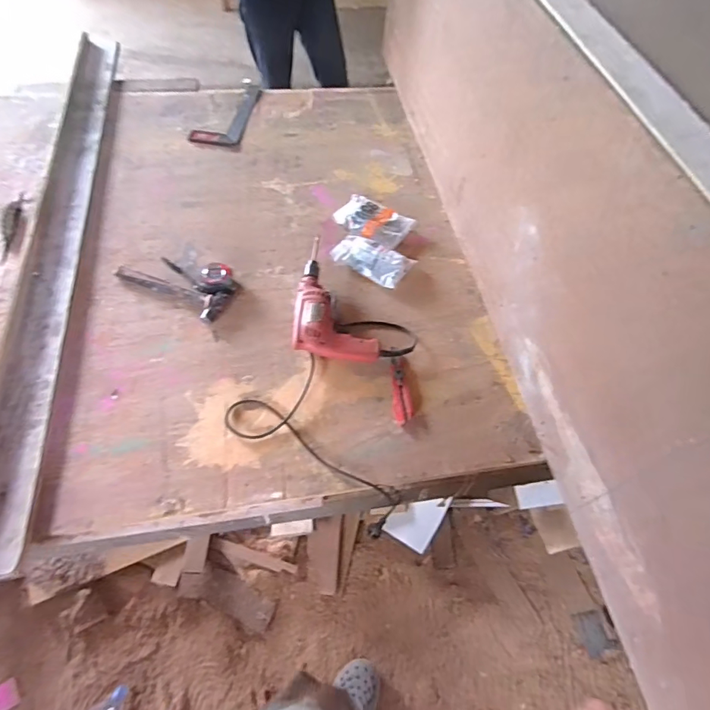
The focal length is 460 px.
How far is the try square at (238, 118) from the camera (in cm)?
127.9
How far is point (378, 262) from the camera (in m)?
0.995
